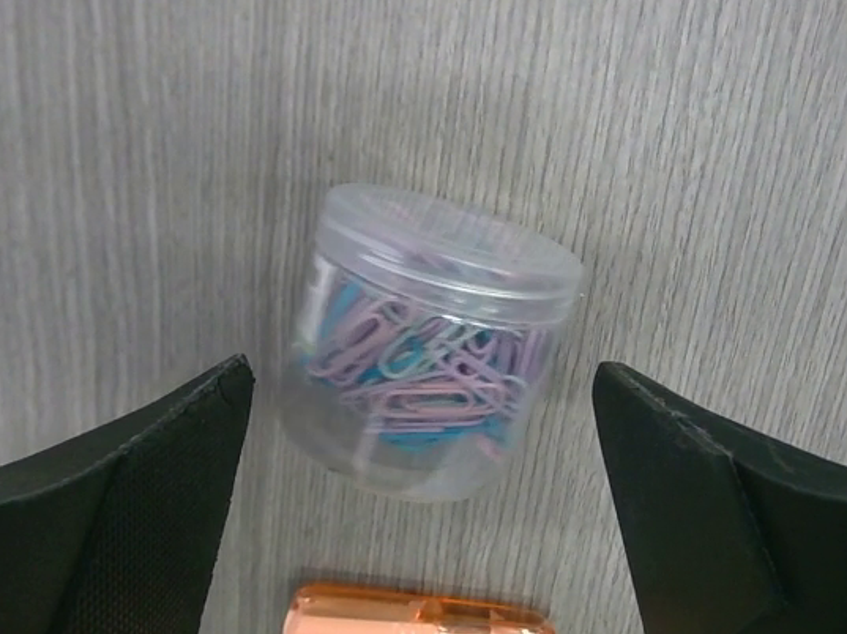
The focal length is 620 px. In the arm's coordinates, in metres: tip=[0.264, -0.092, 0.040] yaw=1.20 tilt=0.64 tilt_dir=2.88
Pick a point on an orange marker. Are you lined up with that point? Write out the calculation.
Orange marker: at (418, 633)
Where the gripper would land, going straight down: (429, 372)
Error right in the image: about -0.004 m
Error up in the image: about -0.092 m
Image right, in the arm's axes = (cos(yaw), sin(yaw)) = (cos(1.20), sin(1.20)) = (0.362, 0.932)
Image up, in the arm's axes = (-sin(yaw), cos(yaw)) = (-0.932, 0.362)
Move = error right * image right + error up * image up = -0.004 * (0.362, 0.932) + (-0.092) * (-0.932, 0.362) = (0.084, -0.037) m
Target = tip + move = (0.264, -0.092) + (0.084, -0.037) = (0.348, -0.129) m
Length of the move = sqrt(0.084^2 + (-0.037)^2) = 0.092 m
Lined up (within 0.02 m)? 0.092 >= 0.02, so no
